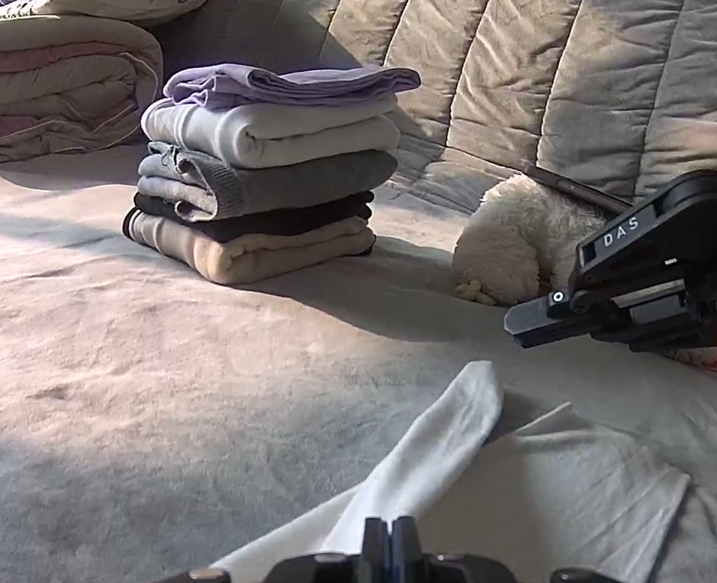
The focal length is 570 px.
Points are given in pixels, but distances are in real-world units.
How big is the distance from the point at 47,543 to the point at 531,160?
0.716 m

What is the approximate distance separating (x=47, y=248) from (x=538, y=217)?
48.5 cm

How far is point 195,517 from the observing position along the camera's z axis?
0.219 m

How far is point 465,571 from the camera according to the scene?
9.7cm

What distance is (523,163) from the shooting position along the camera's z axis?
0.752 meters

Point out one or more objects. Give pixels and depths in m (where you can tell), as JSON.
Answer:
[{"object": "quilted headboard", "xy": [546, 8], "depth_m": 0.729}, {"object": "grey bed", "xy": [11, 390], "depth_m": 0.283}, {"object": "white garment", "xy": [432, 451]}]

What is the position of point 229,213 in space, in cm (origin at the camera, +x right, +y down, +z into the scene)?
(-9.6, -6.0, 42.1)

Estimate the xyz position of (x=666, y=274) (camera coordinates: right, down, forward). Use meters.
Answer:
(0.145, -0.013, 0.245)

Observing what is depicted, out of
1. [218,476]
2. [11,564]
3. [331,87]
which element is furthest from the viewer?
[331,87]

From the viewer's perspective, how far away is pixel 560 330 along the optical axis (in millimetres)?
297

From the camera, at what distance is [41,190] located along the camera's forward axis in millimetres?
702

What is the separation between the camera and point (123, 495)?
0.732ft

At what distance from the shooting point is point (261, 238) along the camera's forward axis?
1.580ft

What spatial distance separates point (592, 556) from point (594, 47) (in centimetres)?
68.4

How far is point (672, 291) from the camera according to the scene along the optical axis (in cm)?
26.8

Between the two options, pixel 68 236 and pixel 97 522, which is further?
pixel 68 236

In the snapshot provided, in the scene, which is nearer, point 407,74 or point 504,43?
point 407,74

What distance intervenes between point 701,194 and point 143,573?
0.884 feet
